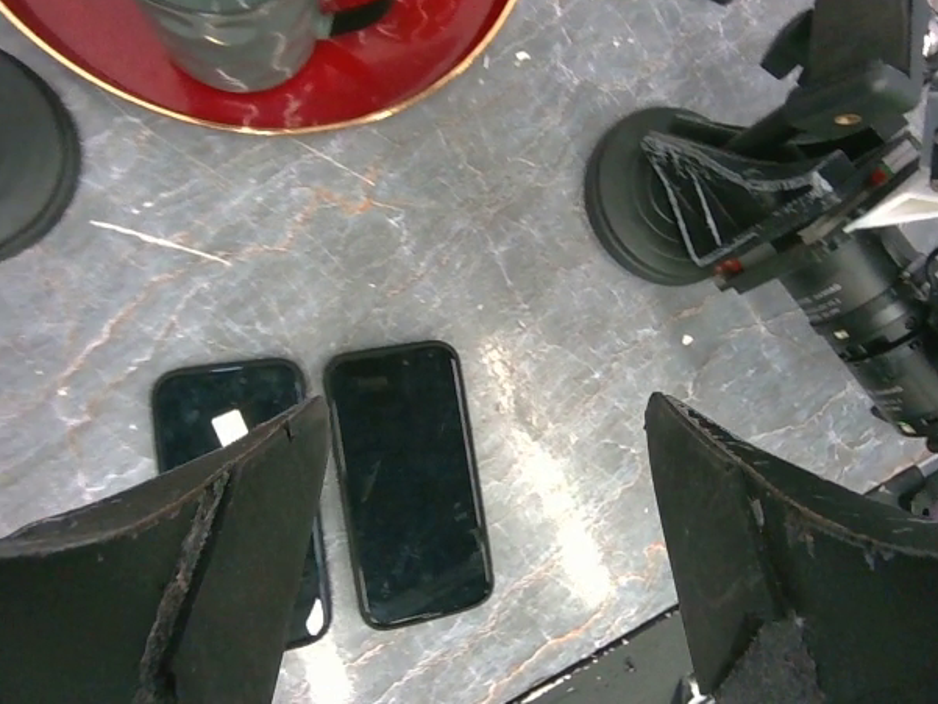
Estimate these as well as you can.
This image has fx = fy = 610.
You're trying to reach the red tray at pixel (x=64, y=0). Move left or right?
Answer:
left
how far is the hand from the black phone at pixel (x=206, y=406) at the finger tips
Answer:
217 mm
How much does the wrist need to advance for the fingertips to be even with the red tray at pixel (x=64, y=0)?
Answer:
243 mm
